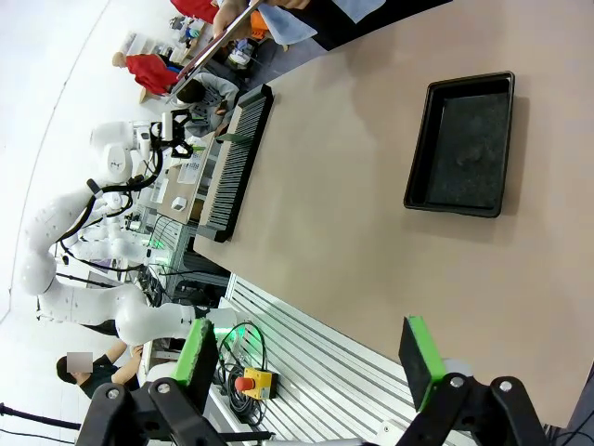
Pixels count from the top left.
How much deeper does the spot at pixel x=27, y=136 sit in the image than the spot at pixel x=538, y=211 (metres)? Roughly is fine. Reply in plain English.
The spot at pixel x=27, y=136 sits 3.0 m further back.
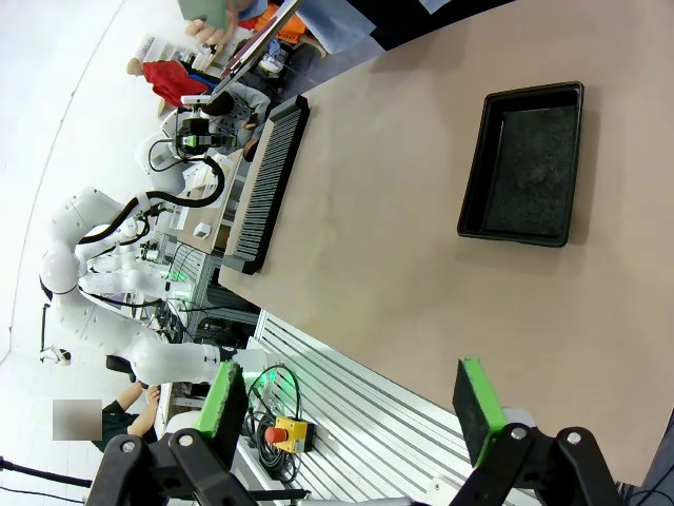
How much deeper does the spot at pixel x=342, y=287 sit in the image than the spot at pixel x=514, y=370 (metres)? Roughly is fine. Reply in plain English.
The spot at pixel x=342, y=287 sits 0.3 m further back.
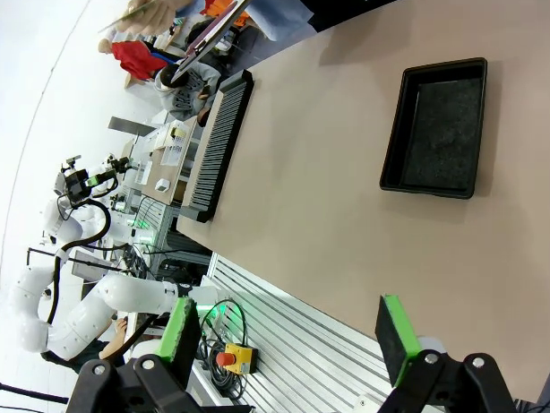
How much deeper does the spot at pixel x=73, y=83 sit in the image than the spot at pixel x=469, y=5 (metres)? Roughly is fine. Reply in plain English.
The spot at pixel x=73, y=83 sits 3.4 m further back.
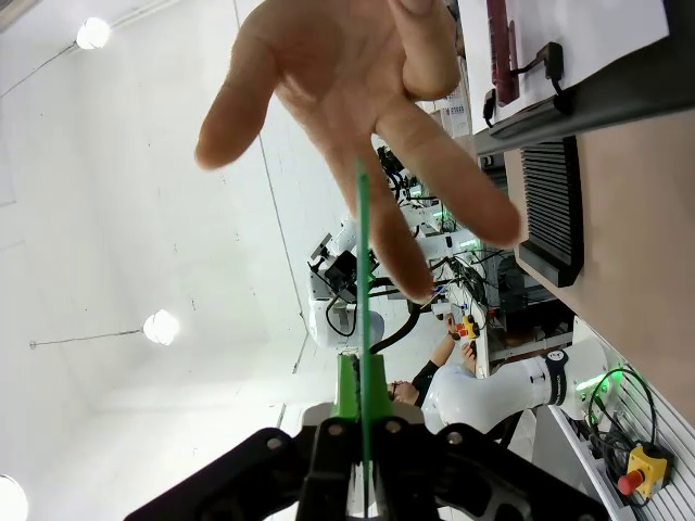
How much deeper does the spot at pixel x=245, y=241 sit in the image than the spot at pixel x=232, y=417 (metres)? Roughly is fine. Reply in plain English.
The spot at pixel x=245, y=241 sits 0.8 m further back.
